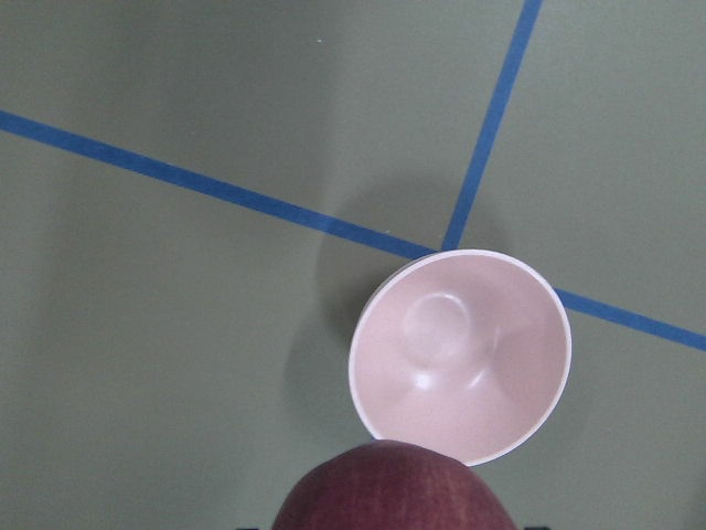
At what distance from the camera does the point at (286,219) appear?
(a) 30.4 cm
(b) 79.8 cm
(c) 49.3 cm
(a) 30.4 cm
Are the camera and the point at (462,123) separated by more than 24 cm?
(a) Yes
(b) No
(a) Yes
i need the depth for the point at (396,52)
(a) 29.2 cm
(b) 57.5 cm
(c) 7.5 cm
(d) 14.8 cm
(a) 29.2 cm
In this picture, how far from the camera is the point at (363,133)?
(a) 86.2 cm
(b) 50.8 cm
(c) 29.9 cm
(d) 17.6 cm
(c) 29.9 cm
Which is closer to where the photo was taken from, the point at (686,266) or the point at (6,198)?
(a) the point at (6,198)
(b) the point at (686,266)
(a) the point at (6,198)
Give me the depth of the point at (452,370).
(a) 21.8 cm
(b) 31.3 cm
(b) 31.3 cm
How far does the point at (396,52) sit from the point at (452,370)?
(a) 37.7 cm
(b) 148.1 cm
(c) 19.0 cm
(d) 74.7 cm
(c) 19.0 cm
